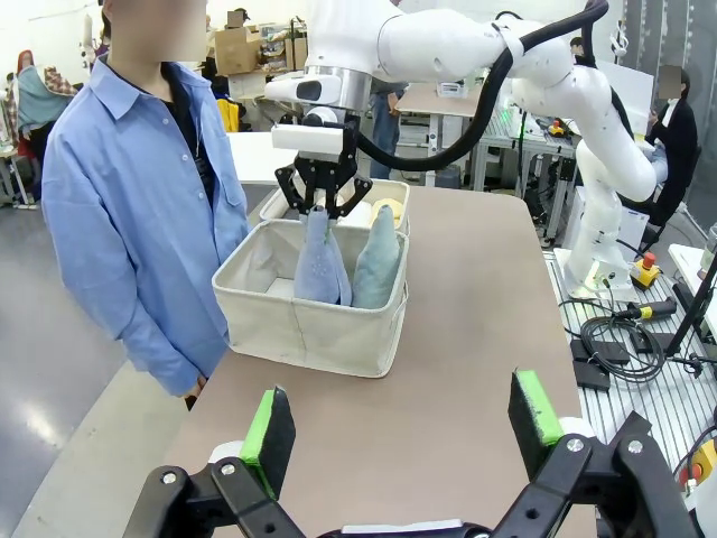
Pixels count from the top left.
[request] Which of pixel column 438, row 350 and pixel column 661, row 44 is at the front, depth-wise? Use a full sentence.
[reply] Out of pixel column 438, row 350 and pixel column 661, row 44, closest to the camera is pixel column 438, row 350.
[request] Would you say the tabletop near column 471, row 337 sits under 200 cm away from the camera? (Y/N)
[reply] Y
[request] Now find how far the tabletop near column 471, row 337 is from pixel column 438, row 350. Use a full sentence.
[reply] Measured point to point, pixel column 438, row 350 and the tabletop near column 471, row 337 are 6.8 cm apart.
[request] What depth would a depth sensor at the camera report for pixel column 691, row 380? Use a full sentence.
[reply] Looking through the camera, pixel column 691, row 380 is about 71.1 cm away.
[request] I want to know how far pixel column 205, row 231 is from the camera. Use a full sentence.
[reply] As far as I can tell, pixel column 205, row 231 is 75.9 cm from the camera.
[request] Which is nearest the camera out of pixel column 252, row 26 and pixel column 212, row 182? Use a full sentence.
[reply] Weighing pixel column 252, row 26 against pixel column 212, row 182 for camera distance, the nearer is pixel column 212, row 182.
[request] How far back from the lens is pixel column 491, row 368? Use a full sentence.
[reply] In this image, the depth of pixel column 491, row 368 is roughly 62.9 cm.
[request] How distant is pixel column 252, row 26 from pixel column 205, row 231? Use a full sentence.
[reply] Between pixel column 205, row 231 and pixel column 252, row 26, the distance is 390.8 cm.
